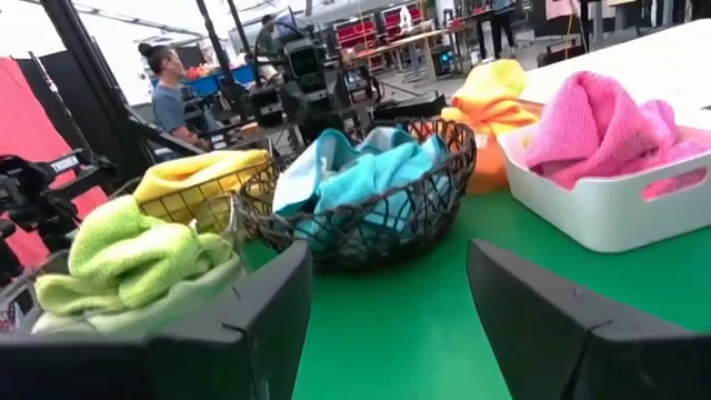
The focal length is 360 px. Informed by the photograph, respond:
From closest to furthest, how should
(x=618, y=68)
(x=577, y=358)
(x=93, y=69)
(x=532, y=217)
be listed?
(x=577, y=358) < (x=532, y=217) < (x=93, y=69) < (x=618, y=68)

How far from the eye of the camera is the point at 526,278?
77 mm

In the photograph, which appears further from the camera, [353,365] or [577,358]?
[353,365]

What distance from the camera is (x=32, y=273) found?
421 mm

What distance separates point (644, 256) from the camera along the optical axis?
32.3 cm

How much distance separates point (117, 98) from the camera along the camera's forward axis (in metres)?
0.666

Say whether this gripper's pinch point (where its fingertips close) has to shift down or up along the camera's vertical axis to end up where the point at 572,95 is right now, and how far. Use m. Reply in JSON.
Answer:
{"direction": "up", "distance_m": 0.115}

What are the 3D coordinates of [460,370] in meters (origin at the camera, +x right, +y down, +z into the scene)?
(0.080, 0.128, 0.267)

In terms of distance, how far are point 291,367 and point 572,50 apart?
5.264 metres

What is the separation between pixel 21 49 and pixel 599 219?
4601 millimetres

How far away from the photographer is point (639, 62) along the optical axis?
850mm

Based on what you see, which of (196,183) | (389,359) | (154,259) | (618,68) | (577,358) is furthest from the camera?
(618,68)

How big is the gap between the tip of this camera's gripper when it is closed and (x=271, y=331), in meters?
0.049

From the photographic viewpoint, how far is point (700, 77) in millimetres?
641

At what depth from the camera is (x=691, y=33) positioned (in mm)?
993

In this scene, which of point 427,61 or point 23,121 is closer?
point 23,121

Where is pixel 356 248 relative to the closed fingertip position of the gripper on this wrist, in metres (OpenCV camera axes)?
(-0.008, 0.033, 0.263)

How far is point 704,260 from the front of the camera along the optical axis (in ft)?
0.981

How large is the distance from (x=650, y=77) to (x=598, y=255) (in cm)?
61.0

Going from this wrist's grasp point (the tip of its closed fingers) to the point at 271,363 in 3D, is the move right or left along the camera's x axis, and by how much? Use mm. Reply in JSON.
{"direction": "left", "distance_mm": 26}

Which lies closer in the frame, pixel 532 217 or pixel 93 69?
pixel 532 217

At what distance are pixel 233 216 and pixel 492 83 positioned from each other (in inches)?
16.79

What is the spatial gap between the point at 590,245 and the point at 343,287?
0.830ft

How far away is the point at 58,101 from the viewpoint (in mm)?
3382

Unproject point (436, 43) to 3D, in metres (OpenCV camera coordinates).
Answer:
(1.218, -2.270, 5.273)

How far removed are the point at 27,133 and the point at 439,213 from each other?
12.383 ft

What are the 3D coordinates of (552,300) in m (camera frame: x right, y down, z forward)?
(0.037, 0.019, 0.067)
